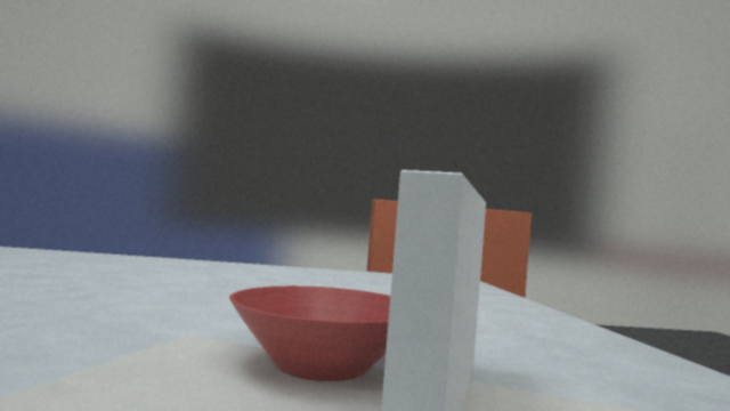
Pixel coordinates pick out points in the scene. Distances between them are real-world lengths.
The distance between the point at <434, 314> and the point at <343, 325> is 132 mm.
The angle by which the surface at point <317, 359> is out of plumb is 39 deg.
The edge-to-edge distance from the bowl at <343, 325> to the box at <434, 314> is 11 mm.
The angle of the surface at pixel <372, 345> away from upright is 38 deg.
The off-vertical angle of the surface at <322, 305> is 38 deg.
